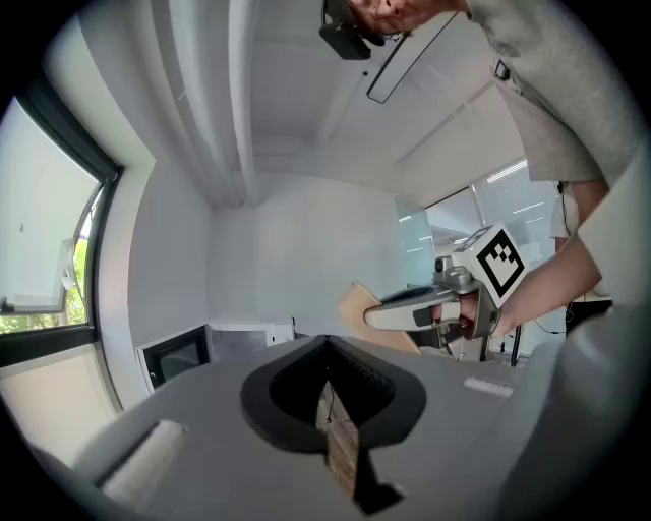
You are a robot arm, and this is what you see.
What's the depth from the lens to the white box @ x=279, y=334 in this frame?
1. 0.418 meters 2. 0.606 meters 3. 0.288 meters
2
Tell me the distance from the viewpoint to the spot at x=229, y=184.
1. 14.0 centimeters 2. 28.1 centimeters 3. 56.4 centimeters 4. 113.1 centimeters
4
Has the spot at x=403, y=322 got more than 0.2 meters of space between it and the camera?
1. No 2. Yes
1
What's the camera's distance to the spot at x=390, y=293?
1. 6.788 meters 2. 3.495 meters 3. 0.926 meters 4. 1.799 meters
4
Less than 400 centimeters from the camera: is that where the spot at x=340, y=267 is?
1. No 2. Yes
2
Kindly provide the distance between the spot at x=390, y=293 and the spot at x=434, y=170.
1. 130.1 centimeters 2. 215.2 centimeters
2
